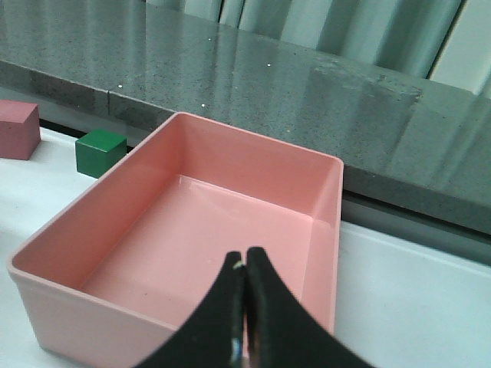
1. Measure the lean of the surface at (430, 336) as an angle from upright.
Approx. 90°.
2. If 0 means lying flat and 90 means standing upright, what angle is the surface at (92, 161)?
Approx. 90°.
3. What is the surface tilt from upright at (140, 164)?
Approx. 5°.
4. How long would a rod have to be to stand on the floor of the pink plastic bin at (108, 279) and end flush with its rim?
Approx. 9 cm.
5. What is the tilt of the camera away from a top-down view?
Approx. 56°.
